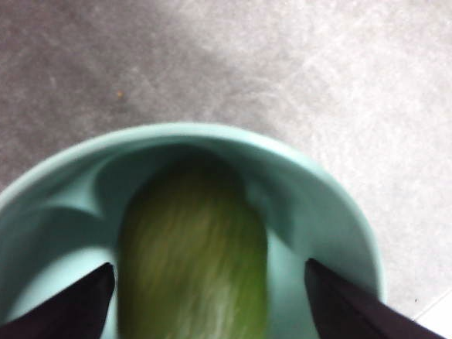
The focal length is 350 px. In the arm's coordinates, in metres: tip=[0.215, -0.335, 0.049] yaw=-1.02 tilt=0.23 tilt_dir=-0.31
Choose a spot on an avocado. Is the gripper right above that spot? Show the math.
Avocado: at (193, 271)
Where the gripper would land: (213, 270)
Gap right in the image ≈ -0.009 m
Gap up in the image ≈ 0.012 m
Image right, in the arm's axes = (cos(yaw), sin(yaw)) = (cos(-1.02), sin(-1.02)) = (0.523, -0.852)
Image up, in the arm's axes = (-sin(yaw), cos(yaw)) = (0.852, 0.523)
Move = gap right * image right + gap up * image up = -0.009 * (0.523, -0.852) + 0.012 * (0.852, 0.523) = (0.006, 0.014) m
Target = tip + move = (0.215, -0.335) + (0.006, 0.014) = (0.221, -0.321) m
Length of the move = sqrt(0.006^2 + 0.014^2) = 0.015 m
Lined up (within 0.02 m)? 0.015 < 0.02, so yes
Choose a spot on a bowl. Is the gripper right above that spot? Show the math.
Bowl: at (305, 186)
Where the gripper would land: (213, 270)
Gap right in the image ≈ 0.035 m
Gap up in the image ≈ 0.028 m
Image right, in the arm's axes = (cos(yaw), sin(yaw)) = (cos(-1.02), sin(-1.02)) = (0.523, -0.852)
Image up, in the arm's axes = (-sin(yaw), cos(yaw)) = (0.852, 0.523)
Move = gap right * image right + gap up * image up = 0.035 * (0.523, -0.852) + 0.028 * (0.852, 0.523) = (0.042, -0.015) m
Target = tip + move = (0.215, -0.335) + (0.042, -0.015) = (0.257, -0.350) m
Length of the move = sqrt(0.042^2 + (-0.015)^2) = 0.045 m
Lined up (within 0.02 m)? 0.045 >= 0.02, so no
